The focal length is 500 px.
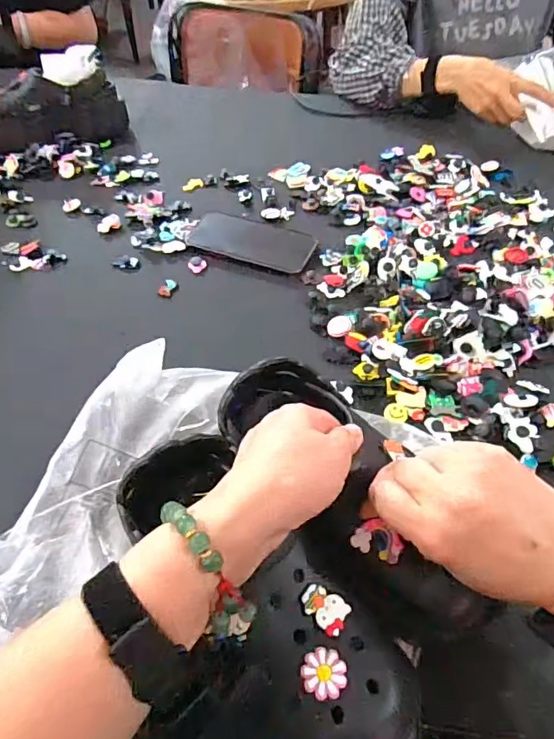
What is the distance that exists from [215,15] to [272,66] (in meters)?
0.357

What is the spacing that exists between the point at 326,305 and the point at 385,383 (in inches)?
5.18

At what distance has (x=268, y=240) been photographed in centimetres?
64.8

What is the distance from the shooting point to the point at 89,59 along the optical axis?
2.562 ft

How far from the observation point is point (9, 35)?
1.067 meters

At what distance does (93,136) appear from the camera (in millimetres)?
821

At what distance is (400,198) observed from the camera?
70.5cm

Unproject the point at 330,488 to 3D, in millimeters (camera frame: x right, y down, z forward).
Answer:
(30, 66, 281)

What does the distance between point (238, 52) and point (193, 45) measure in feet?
0.712

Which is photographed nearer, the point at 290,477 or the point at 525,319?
the point at 290,477

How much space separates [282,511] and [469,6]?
43.04 inches

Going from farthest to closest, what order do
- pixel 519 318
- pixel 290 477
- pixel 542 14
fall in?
pixel 542 14 > pixel 519 318 > pixel 290 477

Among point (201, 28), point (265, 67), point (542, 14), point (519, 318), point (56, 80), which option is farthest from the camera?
point (265, 67)

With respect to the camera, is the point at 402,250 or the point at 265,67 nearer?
the point at 402,250

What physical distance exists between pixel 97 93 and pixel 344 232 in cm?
47.9

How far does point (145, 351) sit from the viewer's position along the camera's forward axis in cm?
47.7

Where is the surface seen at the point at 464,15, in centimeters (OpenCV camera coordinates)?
(35.9, -67.9, 96.3)

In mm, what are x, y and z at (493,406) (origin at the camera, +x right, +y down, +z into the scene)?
(204, 35, 475)

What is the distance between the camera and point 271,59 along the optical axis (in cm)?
246.5

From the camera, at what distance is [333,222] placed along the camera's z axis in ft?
2.228

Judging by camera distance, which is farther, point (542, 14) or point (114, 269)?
point (542, 14)

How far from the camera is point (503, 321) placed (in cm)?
53.4

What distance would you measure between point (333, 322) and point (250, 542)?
33.4 cm
